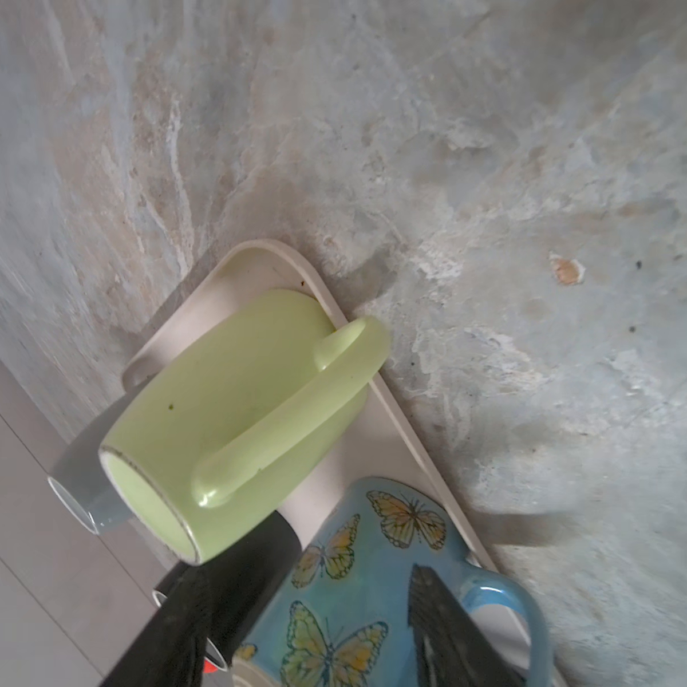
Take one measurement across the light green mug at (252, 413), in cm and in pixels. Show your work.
Physical span ≈ 7.1 cm
Edges: (184, 349), (311, 469)
Apparent span = √((311 - 184)² + (469 - 349)²) = 175 px
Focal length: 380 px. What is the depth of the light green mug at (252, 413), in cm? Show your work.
Depth = focal length · physical span / apparent span = 380 · 7.1 / 175 = 15.4 cm
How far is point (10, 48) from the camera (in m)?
0.23
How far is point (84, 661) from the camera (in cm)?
67.9
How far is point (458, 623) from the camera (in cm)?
7.3
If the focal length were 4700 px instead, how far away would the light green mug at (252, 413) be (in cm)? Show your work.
Depth = focal length · physical span / apparent span = 4700 · 7.1 / 175 = 190.7 cm
